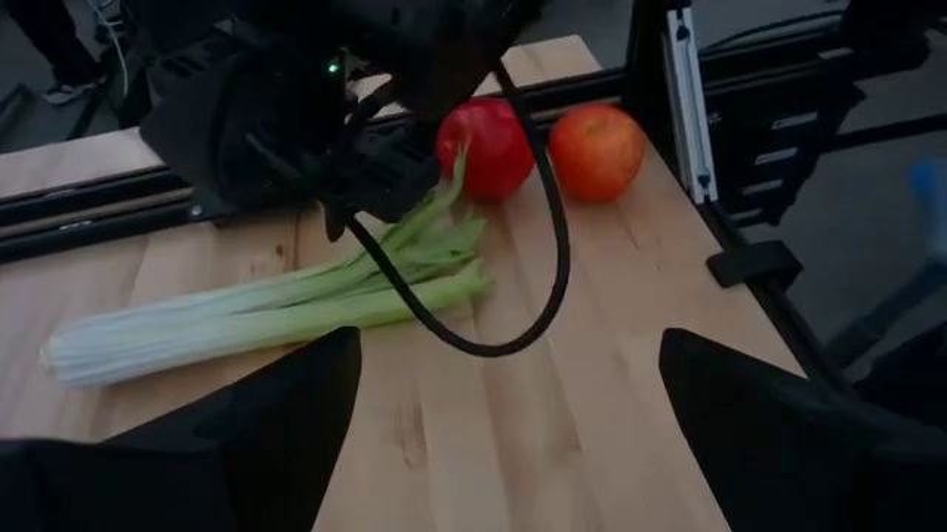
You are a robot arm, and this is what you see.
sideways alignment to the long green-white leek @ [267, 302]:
Left: 16.1 centimetres.
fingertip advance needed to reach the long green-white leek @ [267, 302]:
21.6 centimetres.
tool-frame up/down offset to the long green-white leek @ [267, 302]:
Down: 8.3 centimetres.
